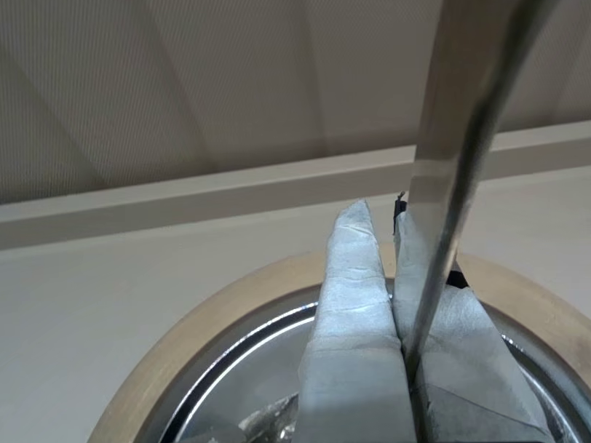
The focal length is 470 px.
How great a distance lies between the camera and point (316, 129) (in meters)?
0.320

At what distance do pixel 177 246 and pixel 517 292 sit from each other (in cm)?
22.2

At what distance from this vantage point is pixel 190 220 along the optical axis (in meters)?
0.338

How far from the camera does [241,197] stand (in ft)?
1.069

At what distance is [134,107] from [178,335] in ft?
0.474

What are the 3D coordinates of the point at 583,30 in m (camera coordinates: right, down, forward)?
(0.174, -0.116, 0.267)

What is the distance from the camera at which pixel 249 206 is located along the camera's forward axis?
1.087 ft

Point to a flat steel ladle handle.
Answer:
[463,121]

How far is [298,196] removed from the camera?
0.326 metres

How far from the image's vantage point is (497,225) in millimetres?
296

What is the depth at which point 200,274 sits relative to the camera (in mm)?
313

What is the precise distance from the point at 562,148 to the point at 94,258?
12.90 inches

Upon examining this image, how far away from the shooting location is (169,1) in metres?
0.257

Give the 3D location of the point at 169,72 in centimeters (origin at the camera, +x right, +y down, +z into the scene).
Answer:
(-7.3, -8.8, 28.9)

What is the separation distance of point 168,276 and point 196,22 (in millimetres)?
156
